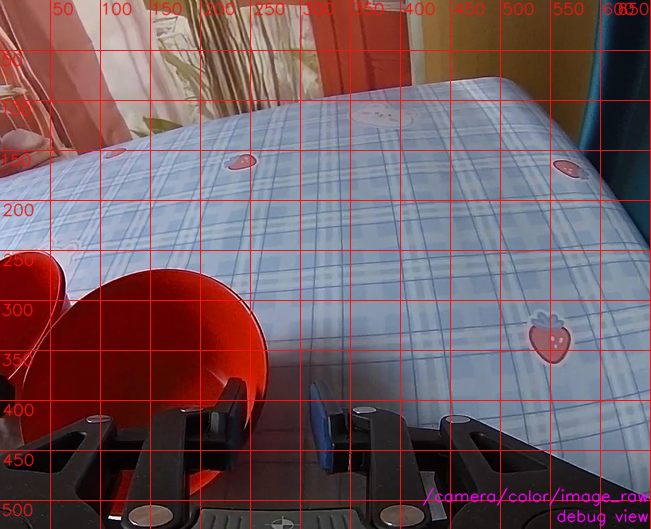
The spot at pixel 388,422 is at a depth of 9.1 cm.
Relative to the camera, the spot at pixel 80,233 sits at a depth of 33.8 cm.
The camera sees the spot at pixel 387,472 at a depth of 6.9 cm.
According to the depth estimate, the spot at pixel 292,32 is 44.1 cm from the camera.
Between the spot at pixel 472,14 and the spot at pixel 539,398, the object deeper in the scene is the spot at pixel 472,14.
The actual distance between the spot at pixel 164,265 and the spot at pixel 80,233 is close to 11.8 cm.
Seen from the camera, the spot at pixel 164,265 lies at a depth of 28.9 cm.
